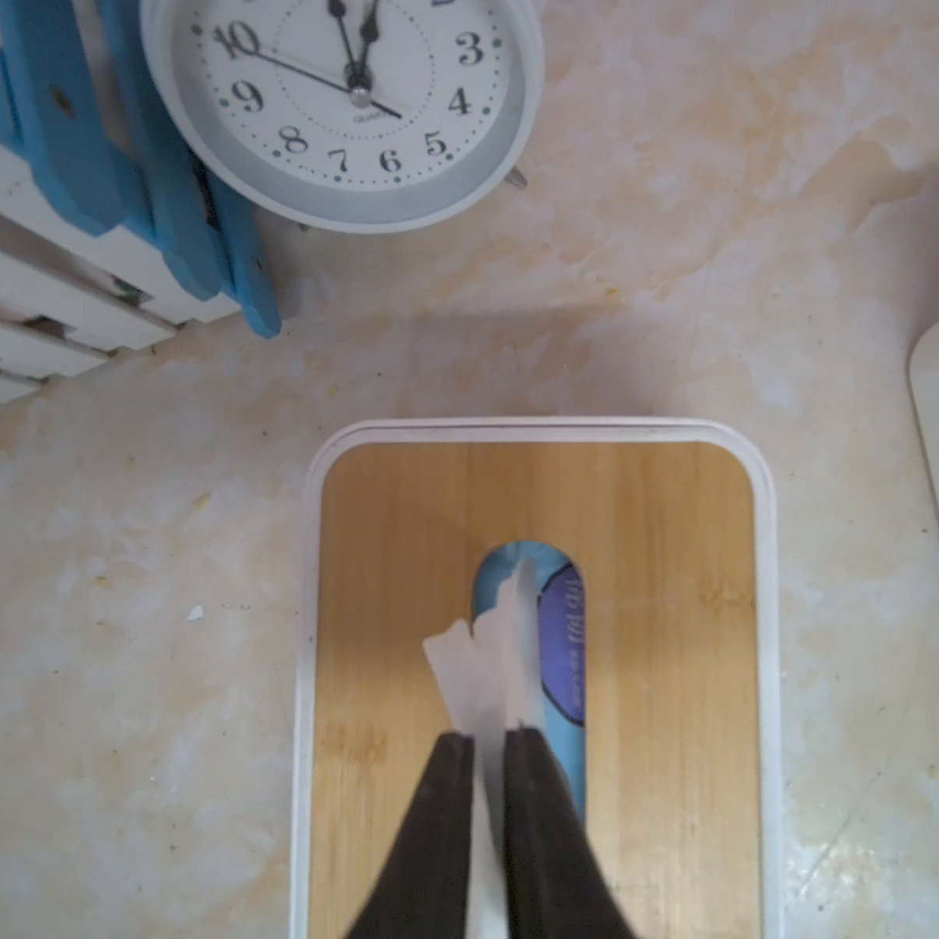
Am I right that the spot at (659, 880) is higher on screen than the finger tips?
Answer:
No
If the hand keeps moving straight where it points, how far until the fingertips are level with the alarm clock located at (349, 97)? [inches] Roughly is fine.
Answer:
5 inches
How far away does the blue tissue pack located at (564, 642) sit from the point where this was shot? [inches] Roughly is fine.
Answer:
5 inches
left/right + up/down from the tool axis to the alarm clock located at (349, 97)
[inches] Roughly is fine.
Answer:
2 inches left, then 4 inches up
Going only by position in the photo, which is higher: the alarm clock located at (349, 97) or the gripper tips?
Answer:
The alarm clock located at (349, 97)
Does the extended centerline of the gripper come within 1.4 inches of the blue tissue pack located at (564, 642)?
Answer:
Yes
